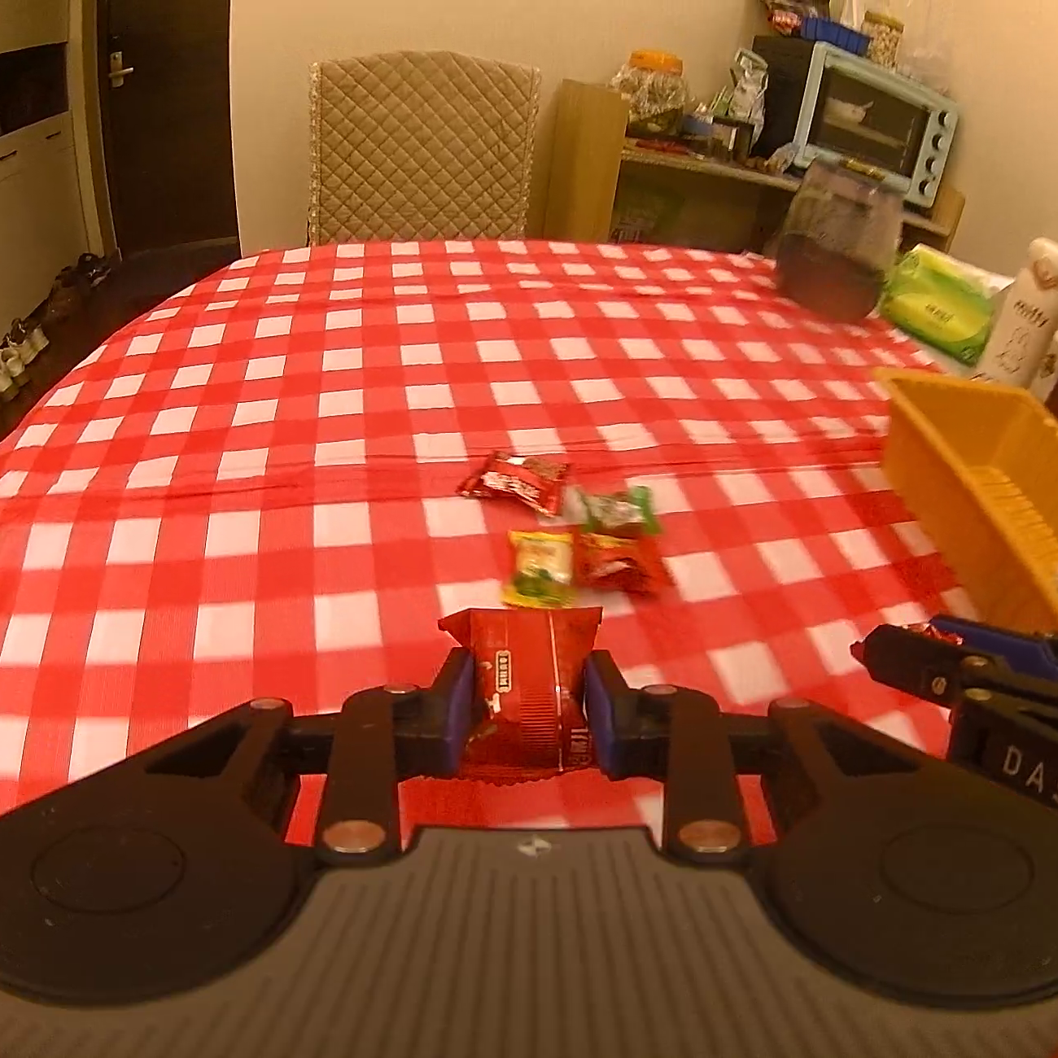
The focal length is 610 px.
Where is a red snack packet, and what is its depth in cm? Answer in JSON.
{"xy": [525, 676], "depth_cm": 13.3}
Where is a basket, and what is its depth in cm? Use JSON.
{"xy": [948, 489], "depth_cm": 29.2}
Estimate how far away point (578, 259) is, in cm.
58.3
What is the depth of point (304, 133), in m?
1.076
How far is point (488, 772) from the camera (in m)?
0.132
